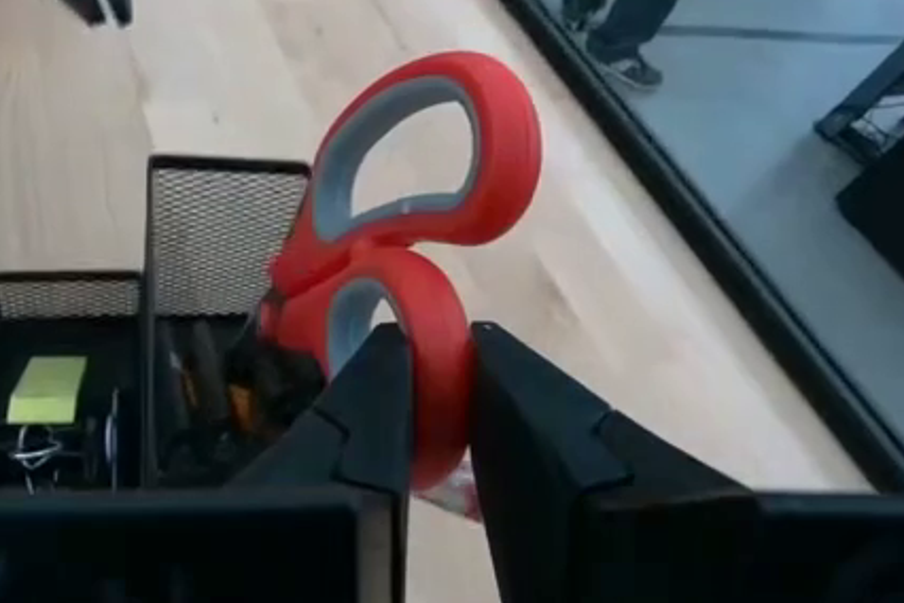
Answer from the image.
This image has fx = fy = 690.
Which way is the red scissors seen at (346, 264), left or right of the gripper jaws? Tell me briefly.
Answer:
Hmm, left.
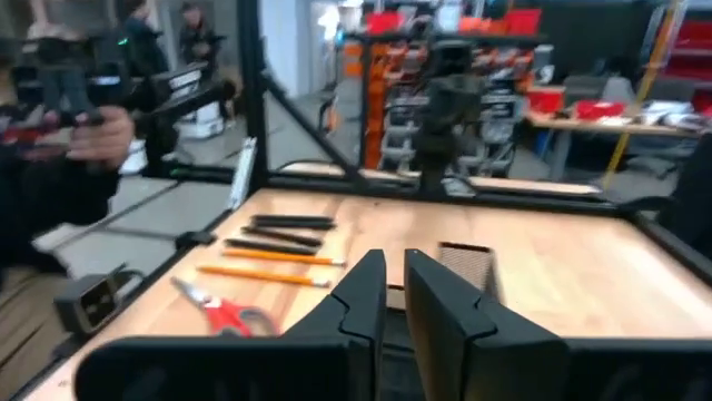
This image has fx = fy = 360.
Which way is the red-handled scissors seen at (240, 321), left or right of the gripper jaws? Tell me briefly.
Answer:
Hmm, left.
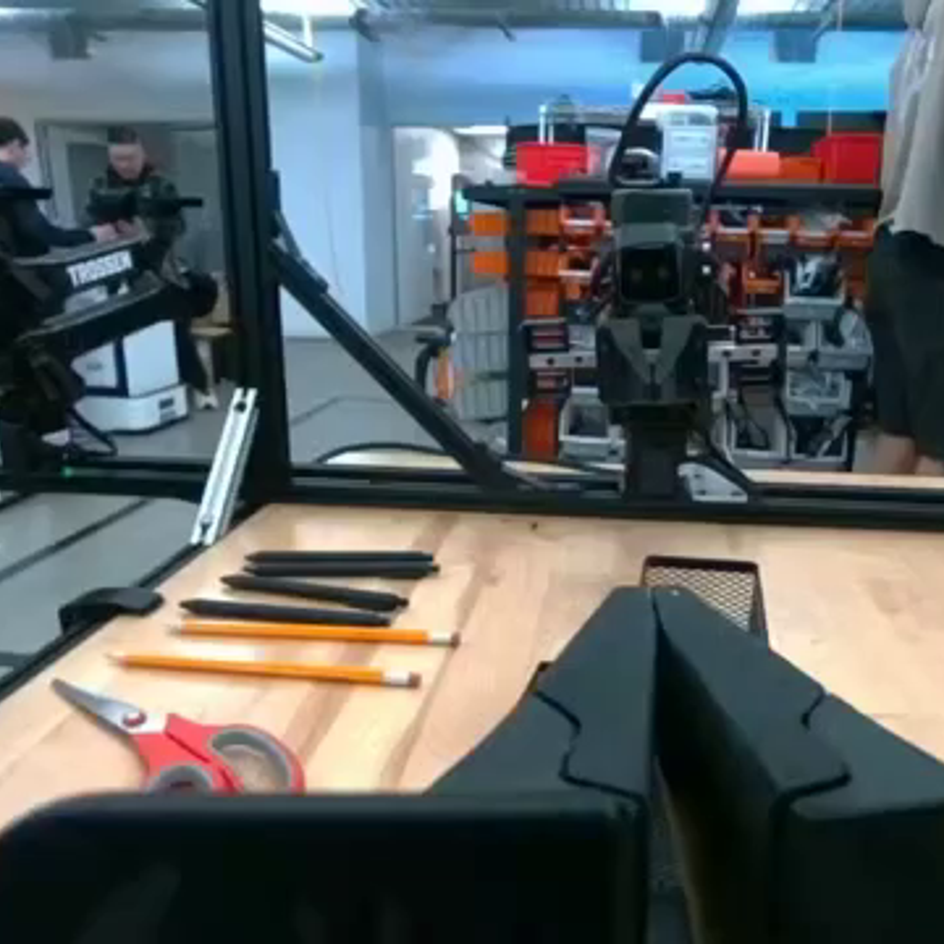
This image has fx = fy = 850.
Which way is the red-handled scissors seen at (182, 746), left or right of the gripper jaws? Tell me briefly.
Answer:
Hmm, left.
